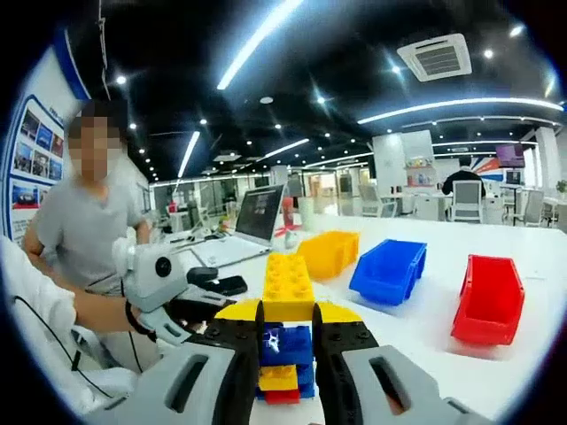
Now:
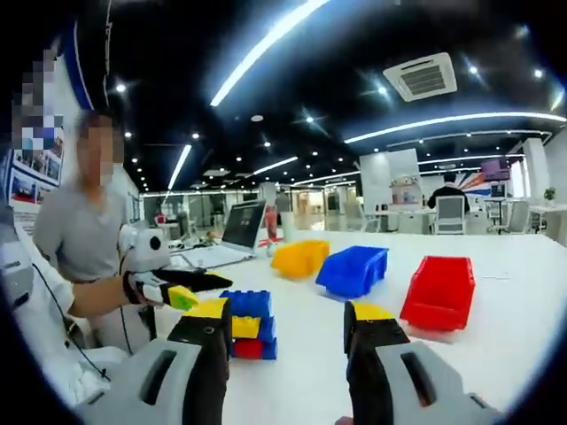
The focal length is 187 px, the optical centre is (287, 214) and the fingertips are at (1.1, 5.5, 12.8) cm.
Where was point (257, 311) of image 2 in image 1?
[295, 358]
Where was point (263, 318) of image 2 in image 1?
[301, 364]
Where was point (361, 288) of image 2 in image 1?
[402, 294]
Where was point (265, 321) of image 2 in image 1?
[303, 366]
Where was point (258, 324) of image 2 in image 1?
[295, 370]
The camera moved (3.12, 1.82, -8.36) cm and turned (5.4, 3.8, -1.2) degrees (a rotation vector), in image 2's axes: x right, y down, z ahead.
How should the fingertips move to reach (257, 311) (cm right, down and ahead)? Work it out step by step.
Match in image 1: (295, 358)
Lens distortion: too large to triangulate
Depth by eye ≈ 18.8 cm
Right of the camera ≈ -3.4 cm
Down from the camera ≈ 11.0 cm
Offset = (right, down, depth) - fingertips = (-3.4, 11.0, 18.8) - (1.1, 5.5, 12.8) = (-4.5, 5.5, 6.0) cm
If I closed now, would that point be between the fingertips? no
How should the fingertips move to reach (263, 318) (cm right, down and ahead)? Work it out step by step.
Match in image 1: (301, 364)
Lens distortion: too large to triangulate
Depth by eye ≈ 18.7 cm
Right of the camera ≈ -2.7 cm
Down from the camera ≈ 11.8 cm
Offset = (right, down, depth) - fingertips = (-2.7, 11.8, 18.7) - (1.1, 5.5, 12.8) = (-3.8, 6.3, 5.9) cm
If I closed now, would that point be between the fingertips? no
